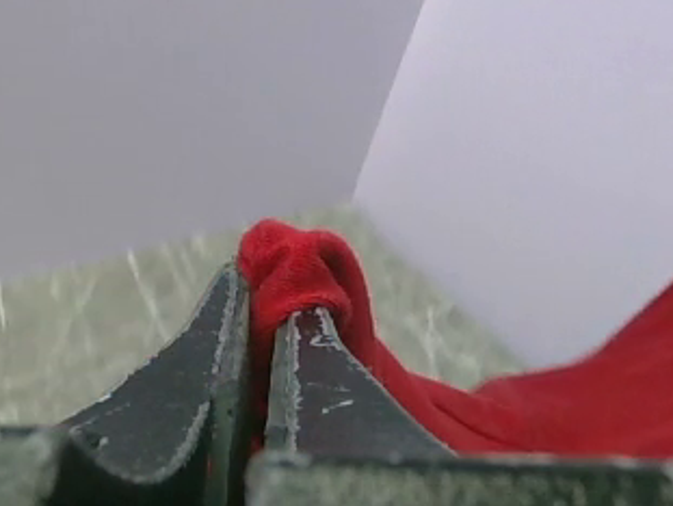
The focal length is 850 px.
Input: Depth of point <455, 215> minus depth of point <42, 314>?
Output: about 23.9 cm
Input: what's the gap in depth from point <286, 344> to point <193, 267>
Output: about 83.6 cm
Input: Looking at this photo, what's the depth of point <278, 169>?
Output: about 102.7 cm
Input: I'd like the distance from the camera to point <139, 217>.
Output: about 91.1 cm
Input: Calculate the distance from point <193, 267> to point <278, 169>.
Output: about 16.8 cm
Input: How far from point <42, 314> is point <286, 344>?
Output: about 75.7 cm
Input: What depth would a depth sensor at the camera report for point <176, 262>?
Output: about 93.7 cm
